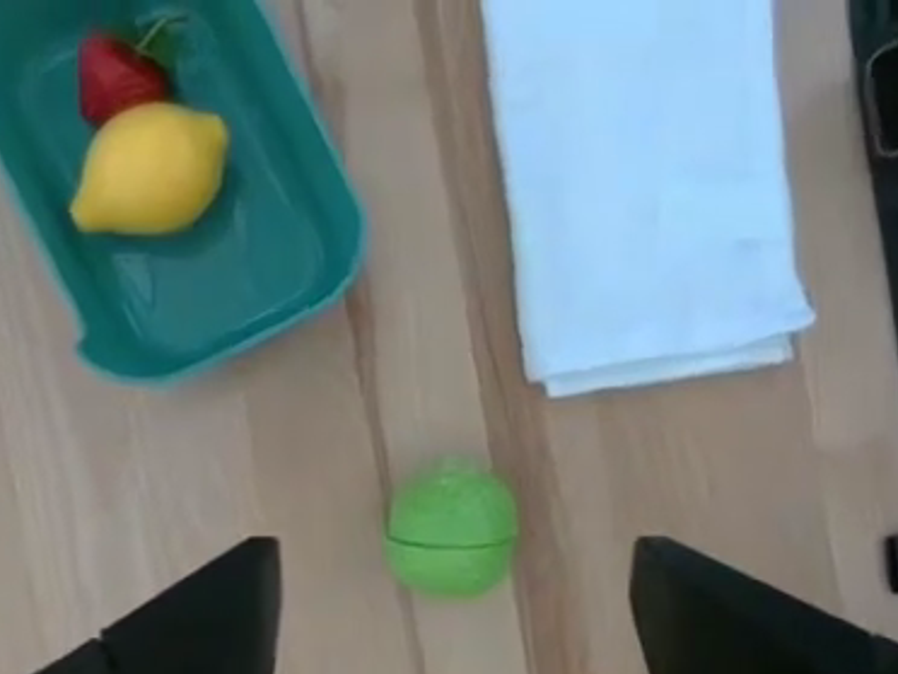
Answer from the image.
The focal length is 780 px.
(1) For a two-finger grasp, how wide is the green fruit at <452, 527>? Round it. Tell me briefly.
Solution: 5 cm
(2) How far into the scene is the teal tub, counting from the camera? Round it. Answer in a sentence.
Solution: It's 30 cm away.
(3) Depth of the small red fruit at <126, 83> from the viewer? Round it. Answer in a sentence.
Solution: It's about 27 cm away.
